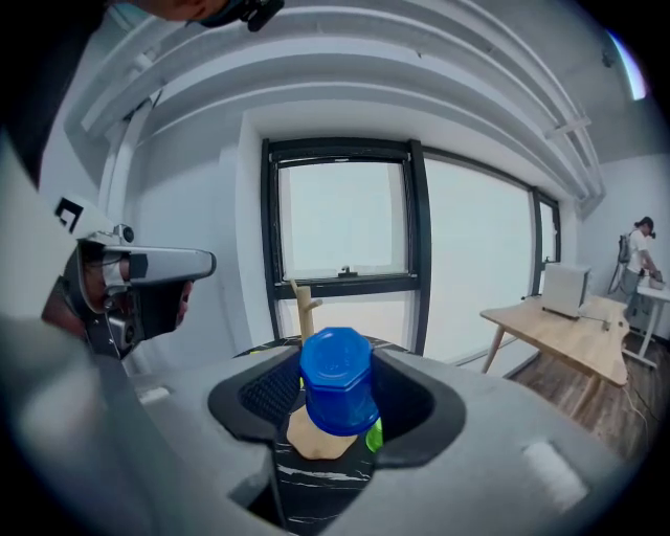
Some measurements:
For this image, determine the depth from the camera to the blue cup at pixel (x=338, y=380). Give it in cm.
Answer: 8.0 cm.
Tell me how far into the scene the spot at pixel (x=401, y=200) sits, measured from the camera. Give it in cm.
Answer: 93.1 cm.
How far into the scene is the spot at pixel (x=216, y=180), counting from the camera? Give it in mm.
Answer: 521 mm.
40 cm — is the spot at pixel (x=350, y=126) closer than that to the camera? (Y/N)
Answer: N.
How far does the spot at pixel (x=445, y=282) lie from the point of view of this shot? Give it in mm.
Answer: 977 mm.
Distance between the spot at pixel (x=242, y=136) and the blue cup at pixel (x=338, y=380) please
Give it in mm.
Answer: 889 mm.
